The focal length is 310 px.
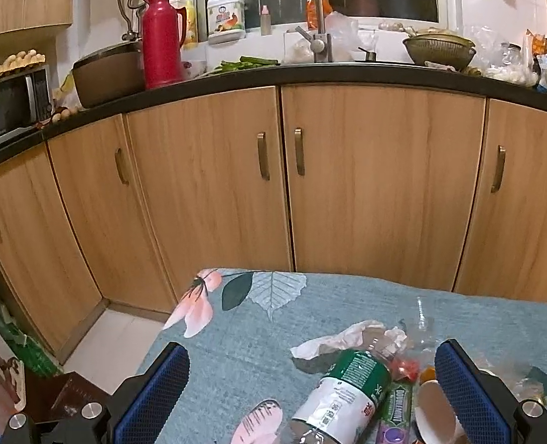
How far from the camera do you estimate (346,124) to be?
0.594 metres

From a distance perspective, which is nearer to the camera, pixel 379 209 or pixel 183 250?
pixel 379 209

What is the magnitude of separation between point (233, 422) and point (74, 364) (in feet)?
3.347

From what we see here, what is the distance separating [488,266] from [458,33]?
0.818 metres

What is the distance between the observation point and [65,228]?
0.966 metres

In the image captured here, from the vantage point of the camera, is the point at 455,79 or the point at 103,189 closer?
the point at 455,79

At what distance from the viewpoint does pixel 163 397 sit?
8.5 cm

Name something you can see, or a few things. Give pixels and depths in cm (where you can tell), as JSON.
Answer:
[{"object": "gum pack", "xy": [394, 419], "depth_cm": 22.7}, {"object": "clear plastic bottle", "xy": [323, 430]}, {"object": "teal flowered cloth", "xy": [231, 357], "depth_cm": 35.3}, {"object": "dark worktop", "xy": [372, 76], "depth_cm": 52.2}, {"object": "red flask", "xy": [162, 40], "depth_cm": 82.2}, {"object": "crumpled tissue", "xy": [348, 339], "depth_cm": 28.2}]

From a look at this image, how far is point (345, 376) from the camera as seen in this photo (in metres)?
0.245

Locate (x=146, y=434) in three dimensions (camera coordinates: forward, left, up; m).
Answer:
(0.070, 0.041, -0.061)

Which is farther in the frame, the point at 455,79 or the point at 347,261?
the point at 347,261

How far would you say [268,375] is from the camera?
0.324 meters

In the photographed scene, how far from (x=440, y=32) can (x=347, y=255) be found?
28.61 inches

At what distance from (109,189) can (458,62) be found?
1113mm

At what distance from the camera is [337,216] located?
69.3 cm

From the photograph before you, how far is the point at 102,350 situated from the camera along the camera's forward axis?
0.969 meters

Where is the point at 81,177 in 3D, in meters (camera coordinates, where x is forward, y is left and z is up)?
(0.853, 0.626, 0.162)

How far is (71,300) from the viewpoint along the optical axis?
0.988m
